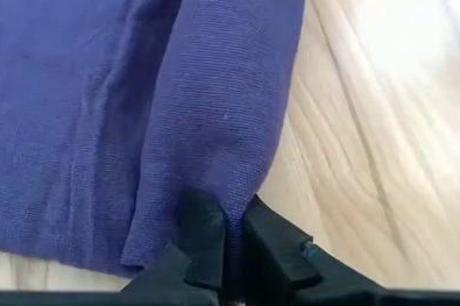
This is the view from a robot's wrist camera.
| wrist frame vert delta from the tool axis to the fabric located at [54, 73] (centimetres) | up 3.8 |
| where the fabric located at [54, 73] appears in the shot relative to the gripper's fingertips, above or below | above |
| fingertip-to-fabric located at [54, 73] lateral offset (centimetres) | left 5.5 |
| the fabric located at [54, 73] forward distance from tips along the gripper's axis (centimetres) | 2.6 |
